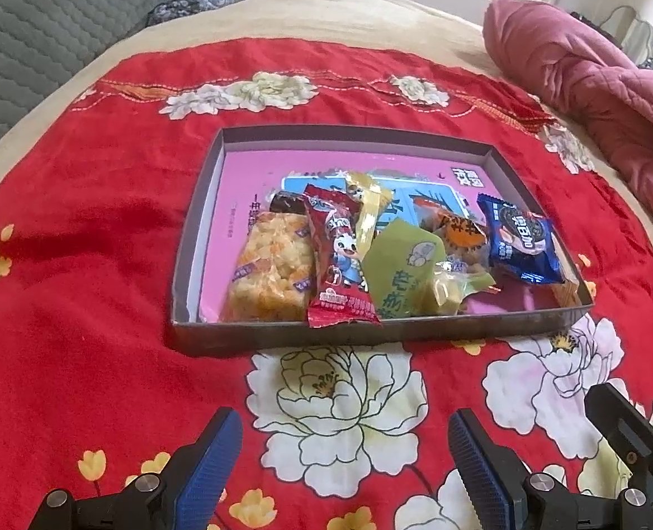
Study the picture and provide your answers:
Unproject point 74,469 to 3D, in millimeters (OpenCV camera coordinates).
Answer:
(-145, 105, 128)

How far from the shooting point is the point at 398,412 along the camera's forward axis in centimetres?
18.4

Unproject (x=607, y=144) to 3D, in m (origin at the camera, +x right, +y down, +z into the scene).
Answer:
(0.607, -0.303, 0.544)

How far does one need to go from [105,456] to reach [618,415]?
25.2 cm

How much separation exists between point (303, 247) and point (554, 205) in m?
0.300

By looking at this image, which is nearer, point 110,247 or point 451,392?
point 451,392

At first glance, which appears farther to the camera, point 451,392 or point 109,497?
point 451,392

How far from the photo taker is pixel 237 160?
32.5cm

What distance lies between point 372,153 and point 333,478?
310 millimetres

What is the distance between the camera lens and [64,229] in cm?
23.5

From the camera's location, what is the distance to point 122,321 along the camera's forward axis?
0.664ft

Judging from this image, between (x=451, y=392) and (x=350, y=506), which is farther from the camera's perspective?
(x=451, y=392)

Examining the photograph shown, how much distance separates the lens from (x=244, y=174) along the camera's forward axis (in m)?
0.312

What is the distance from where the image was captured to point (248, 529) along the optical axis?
12.9 cm

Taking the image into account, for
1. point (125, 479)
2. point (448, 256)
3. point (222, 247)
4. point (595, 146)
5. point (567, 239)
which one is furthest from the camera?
point (595, 146)

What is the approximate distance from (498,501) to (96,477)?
190mm

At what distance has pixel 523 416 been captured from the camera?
0.186 metres

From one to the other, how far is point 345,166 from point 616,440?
0.313 meters

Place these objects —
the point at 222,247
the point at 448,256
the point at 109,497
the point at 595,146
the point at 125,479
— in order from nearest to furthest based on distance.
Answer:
1. the point at 109,497
2. the point at 125,479
3. the point at 448,256
4. the point at 222,247
5. the point at 595,146

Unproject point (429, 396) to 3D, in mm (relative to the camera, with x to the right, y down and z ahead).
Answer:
(62, 79, 192)

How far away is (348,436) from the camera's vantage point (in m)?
0.174

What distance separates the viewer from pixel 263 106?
401 millimetres

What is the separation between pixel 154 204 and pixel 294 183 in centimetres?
12.5
